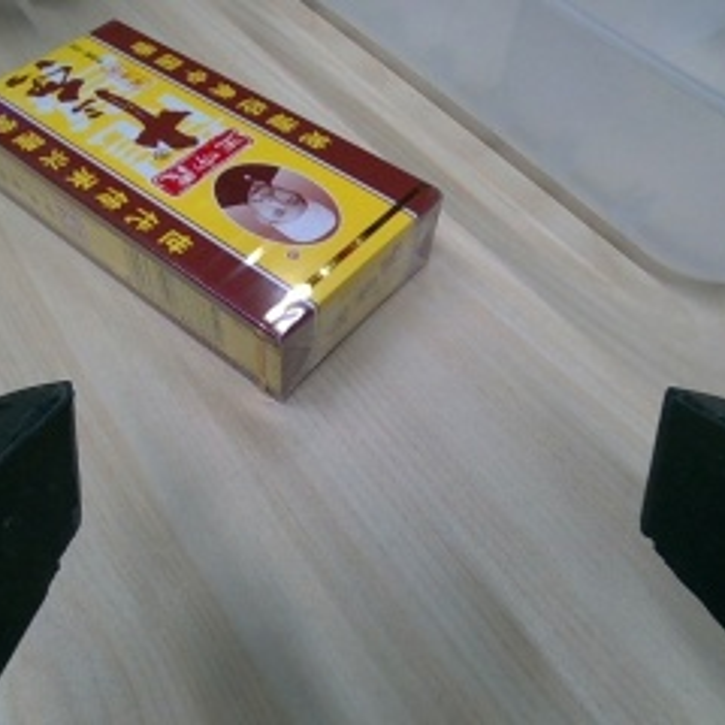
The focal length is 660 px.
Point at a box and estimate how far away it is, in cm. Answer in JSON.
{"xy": [246, 219], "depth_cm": 14.7}
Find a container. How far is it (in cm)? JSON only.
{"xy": [717, 116], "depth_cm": 13.3}
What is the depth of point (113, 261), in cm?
16.3
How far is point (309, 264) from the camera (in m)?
0.14
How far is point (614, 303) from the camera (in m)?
0.17
